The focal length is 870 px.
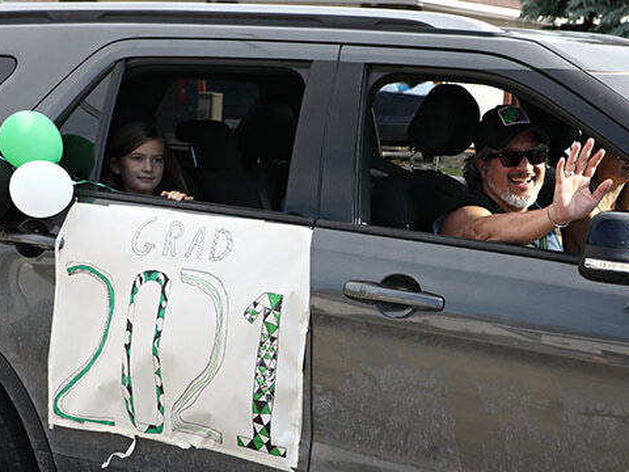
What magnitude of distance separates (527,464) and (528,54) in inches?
40.5

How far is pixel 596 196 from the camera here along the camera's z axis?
2.26 m

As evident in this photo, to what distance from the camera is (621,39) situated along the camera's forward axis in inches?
114

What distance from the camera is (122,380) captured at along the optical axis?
8.42 feet

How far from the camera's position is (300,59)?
99.3 inches

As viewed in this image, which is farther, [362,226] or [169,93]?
[169,93]

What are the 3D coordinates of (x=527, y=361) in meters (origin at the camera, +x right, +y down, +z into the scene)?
(0.50, 0.30, 2.06)

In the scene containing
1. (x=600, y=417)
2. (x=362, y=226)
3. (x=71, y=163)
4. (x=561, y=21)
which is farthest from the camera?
(x=561, y=21)

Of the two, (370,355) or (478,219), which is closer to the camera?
(370,355)

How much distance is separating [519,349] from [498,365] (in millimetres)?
64

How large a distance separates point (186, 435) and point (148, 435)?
5.6 inches

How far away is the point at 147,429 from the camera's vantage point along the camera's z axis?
8.44 feet

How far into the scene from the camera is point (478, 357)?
6.92 ft

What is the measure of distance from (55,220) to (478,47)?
4.52 feet

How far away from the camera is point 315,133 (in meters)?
2.45

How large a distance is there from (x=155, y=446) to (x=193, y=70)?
48.8 inches

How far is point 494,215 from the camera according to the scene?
2.69 metres

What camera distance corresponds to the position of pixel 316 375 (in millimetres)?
2291

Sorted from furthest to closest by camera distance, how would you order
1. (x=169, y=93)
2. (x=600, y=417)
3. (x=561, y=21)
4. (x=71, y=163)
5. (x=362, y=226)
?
(x=561, y=21) → (x=169, y=93) → (x=71, y=163) → (x=362, y=226) → (x=600, y=417)

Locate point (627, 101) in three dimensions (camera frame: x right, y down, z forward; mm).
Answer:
(762, -328, 2136)

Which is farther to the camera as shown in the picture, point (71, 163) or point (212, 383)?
point (71, 163)

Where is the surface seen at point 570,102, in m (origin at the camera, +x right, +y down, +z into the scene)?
(0.63, -0.33, 2.16)

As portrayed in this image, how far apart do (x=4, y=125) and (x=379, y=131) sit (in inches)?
77.3
